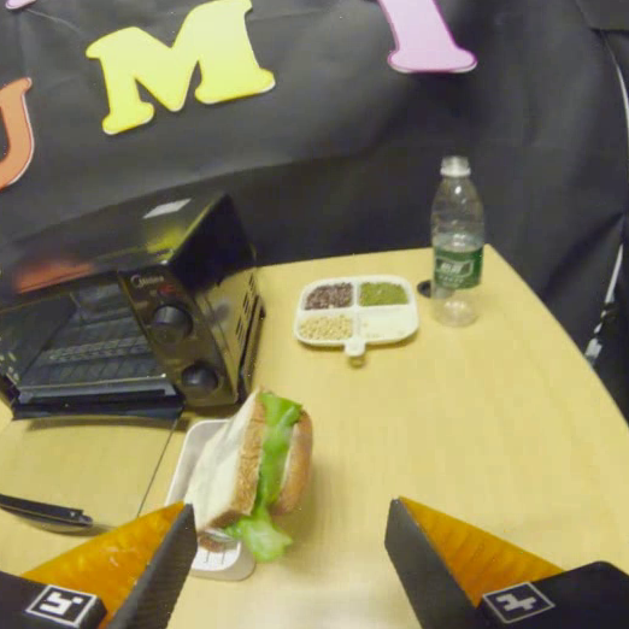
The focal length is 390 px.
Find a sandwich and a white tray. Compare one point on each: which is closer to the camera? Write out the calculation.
Sandwich: at (248, 483), depth ≈ 19.8 cm
White tray: at (387, 321), depth ≈ 46.3 cm
Depths: 19.8 < 46.3
Closer to the camera: sandwich
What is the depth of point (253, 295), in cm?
51.7
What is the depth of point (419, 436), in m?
0.331
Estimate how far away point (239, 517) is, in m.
0.193
